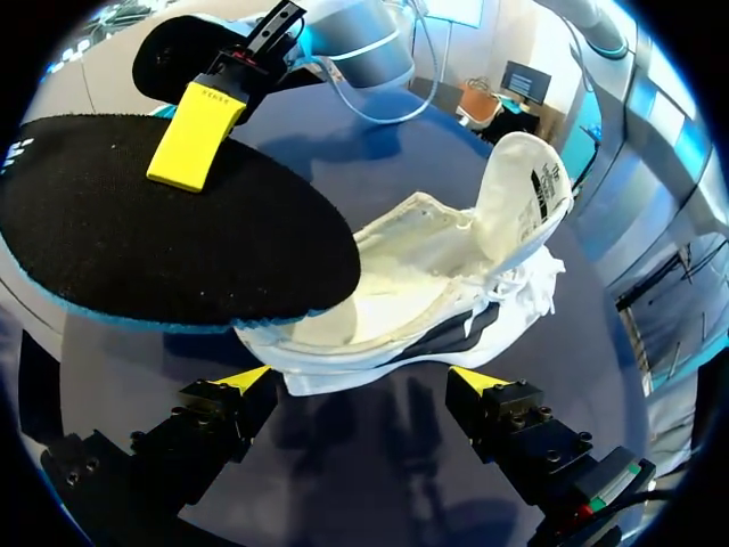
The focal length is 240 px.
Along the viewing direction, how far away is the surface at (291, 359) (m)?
~0.122 m
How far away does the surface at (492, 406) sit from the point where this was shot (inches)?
~2.5 in
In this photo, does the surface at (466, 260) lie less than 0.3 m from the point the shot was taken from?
Yep
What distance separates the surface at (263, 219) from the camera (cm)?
~7.2 cm
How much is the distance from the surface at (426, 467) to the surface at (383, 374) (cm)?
~9.3 cm
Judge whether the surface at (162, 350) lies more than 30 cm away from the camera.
Nope
